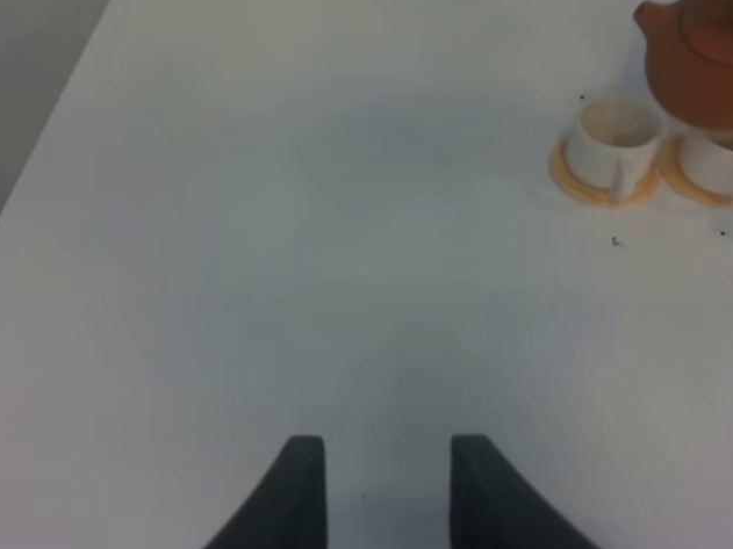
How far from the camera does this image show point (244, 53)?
1.628 ft

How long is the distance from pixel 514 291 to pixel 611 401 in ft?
0.24

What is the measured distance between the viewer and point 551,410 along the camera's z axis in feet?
1.09

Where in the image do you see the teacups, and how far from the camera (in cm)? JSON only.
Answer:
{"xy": [612, 141], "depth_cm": 41.2}

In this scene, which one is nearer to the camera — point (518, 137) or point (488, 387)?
point (488, 387)

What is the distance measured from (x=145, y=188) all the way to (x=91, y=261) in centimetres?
5.7

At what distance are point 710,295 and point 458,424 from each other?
0.15 meters

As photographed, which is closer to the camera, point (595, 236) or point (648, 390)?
point (648, 390)

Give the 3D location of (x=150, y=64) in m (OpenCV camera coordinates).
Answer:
(-0.150, -0.146, 0.497)

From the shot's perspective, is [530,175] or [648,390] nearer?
[648,390]

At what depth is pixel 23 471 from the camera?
333 mm

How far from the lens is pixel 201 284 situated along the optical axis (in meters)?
0.39

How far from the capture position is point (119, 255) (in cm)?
40.3

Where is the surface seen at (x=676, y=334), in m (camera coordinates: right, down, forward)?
(0.153, 0.030, 0.350)

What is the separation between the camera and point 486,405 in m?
0.34

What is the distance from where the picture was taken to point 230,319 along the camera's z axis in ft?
1.22

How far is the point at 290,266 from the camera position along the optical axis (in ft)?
1.28

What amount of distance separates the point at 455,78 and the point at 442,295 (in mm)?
171
